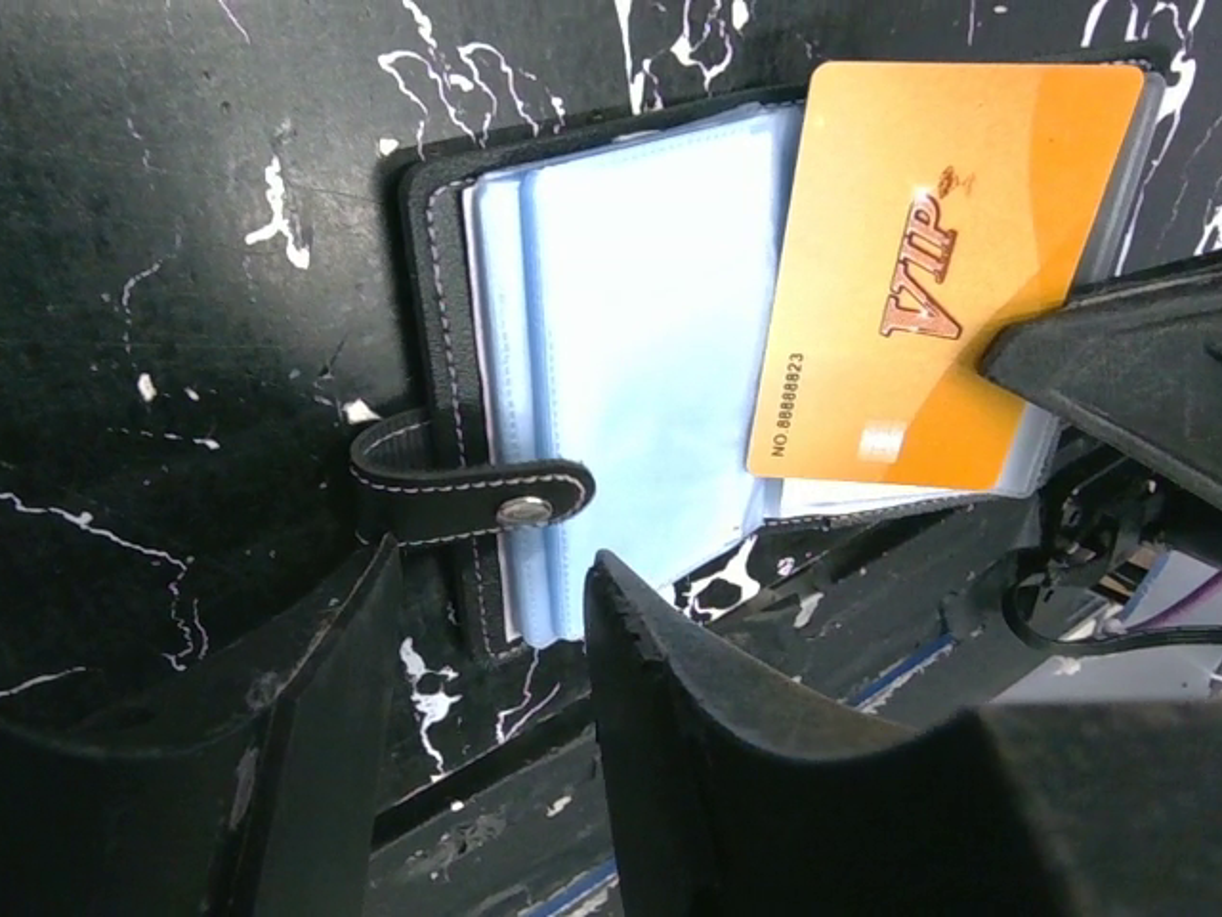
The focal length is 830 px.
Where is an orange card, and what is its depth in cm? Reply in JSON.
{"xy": [961, 153], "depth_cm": 14.8}
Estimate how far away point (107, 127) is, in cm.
10.5
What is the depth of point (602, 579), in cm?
12.6
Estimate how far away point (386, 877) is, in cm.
20.0
